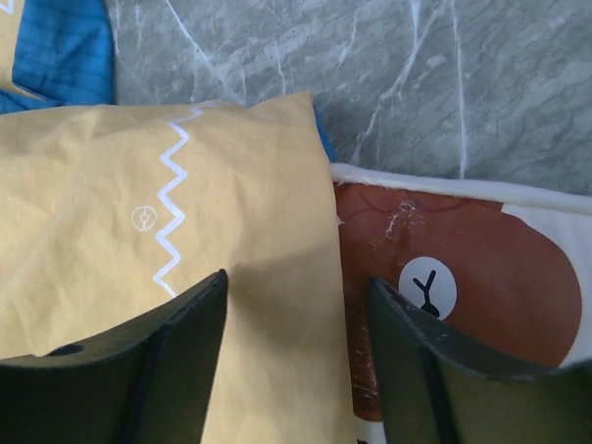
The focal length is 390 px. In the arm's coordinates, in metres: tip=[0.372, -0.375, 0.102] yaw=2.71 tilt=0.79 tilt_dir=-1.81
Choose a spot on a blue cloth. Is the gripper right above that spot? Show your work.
Blue cloth: at (64, 49)
Going straight down, the gripper lands at: (297, 283)
Gap right in the image ≈ -0.174 m
Gap up in the image ≈ 0.126 m
Image right, in the arm's axes = (cos(yaw), sin(yaw)) = (cos(2.71), sin(2.71)) = (-0.908, 0.418)
Image up, in the arm's axes = (-sin(yaw), cos(yaw)) = (-0.418, -0.908)
Move = gap right * image right + gap up * image up = -0.174 * (-0.908, 0.418) + 0.126 * (-0.418, -0.908) = (0.105, -0.187) m
Goal = tip + move = (0.372, -0.375) + (0.105, -0.187) = (0.477, -0.562) m
Length of the move = sqrt(0.105^2 + (-0.187)^2) = 0.214 m
Lined up (within 0.02 m)? 0.214 >= 0.02, so no
